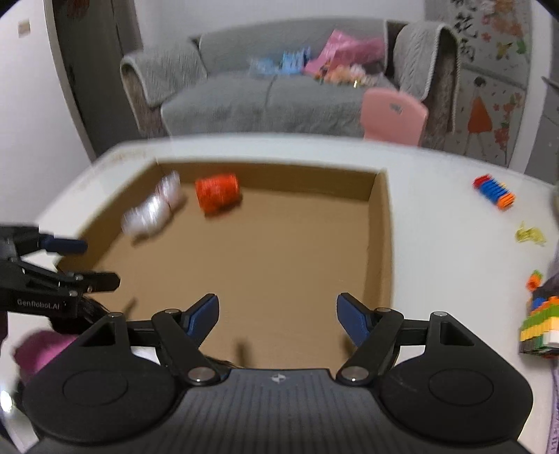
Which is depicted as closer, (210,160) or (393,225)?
(393,225)

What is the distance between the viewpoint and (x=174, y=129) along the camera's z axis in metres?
1.158

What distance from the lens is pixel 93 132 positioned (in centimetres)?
188.4

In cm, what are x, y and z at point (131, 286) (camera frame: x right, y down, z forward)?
(-16.4, 5.3, 25.3)

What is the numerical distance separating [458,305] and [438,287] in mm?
28

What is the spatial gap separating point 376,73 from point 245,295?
1.311 metres

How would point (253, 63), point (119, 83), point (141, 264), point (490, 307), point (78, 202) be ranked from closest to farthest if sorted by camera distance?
1. point (490, 307)
2. point (141, 264)
3. point (78, 202)
4. point (253, 63)
5. point (119, 83)

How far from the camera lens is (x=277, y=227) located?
0.293m

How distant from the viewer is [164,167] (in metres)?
0.366

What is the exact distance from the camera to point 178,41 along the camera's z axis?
1.163 meters

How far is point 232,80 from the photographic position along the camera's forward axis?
3.976 ft

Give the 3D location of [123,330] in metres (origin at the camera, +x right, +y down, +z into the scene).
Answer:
(-0.050, 0.030, 0.069)

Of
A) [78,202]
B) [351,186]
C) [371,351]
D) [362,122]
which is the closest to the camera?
[371,351]

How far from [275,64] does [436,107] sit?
86.1cm

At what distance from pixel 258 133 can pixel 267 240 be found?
913mm

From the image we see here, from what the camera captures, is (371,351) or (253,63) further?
(253,63)

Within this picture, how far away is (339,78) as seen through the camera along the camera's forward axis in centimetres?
95.2

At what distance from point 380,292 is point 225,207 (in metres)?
0.223

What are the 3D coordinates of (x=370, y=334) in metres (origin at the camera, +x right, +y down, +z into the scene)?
(0.031, 0.033, 0.080)

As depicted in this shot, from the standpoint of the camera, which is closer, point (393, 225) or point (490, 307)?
point (490, 307)

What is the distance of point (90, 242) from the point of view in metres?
0.272

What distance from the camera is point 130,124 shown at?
181.3 centimetres

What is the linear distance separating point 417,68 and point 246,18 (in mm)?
1145
